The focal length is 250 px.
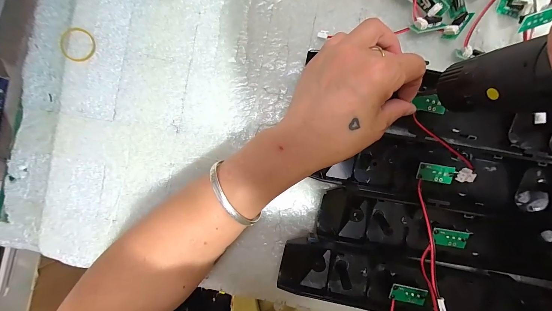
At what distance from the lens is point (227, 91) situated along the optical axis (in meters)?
0.236

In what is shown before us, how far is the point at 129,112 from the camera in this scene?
238 mm

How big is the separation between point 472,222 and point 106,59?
376 mm

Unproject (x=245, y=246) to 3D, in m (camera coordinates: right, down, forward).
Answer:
(-0.030, 0.088, 0.237)

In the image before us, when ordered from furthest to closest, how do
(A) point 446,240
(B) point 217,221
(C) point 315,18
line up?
(C) point 315,18 → (A) point 446,240 → (B) point 217,221

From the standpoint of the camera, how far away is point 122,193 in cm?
23.9

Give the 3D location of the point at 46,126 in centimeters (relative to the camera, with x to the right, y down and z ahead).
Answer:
(-22.1, -2.8, 23.7)

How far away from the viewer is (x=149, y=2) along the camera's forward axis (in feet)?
0.774

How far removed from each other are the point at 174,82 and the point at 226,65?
0.175 feet

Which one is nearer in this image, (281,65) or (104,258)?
(104,258)

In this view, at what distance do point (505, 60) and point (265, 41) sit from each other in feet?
0.592

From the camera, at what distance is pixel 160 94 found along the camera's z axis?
238 mm

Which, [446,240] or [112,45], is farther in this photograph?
[112,45]

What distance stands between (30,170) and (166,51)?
0.177 meters

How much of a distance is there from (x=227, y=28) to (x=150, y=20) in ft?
0.242

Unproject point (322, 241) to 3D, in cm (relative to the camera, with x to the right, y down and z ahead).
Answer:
(4.1, 7.7, 21.9)

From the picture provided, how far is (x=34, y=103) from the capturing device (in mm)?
234

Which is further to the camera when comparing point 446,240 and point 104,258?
point 446,240

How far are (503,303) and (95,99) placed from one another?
1.407 feet

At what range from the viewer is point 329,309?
240mm

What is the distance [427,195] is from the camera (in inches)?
8.91

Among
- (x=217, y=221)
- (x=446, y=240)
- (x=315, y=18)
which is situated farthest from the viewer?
(x=315, y=18)

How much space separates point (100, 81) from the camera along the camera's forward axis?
0.777 ft
